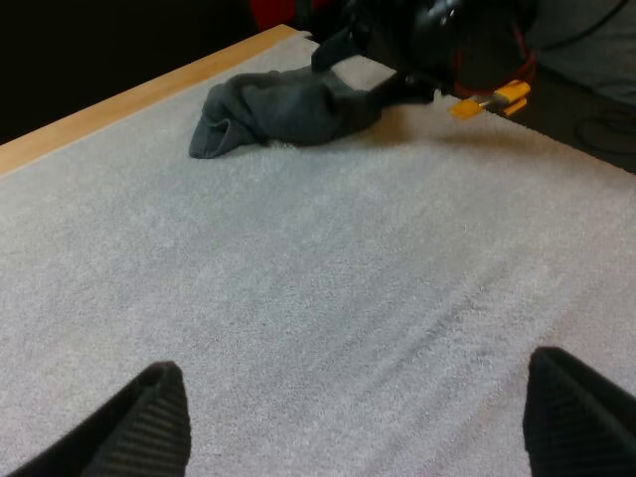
From the viewpoint, the point at (100, 36) is farther than the point at (421, 252) by approximately 56 centimeters.
The depth of the crumpled towel @ (282, 111) is 63 centimeters.
The estimated depth of the point at (331, 208) from the camera is 60 centimeters.
The point at (306, 99) has a depth from the camera of 63 centimeters.
From the lens, the point at (523, 258) is about 56 centimeters away.
The image puts the point at (22, 253) at a depth of 54 centimeters.
The scene depth at the point at (428, 301) is 52 centimeters.
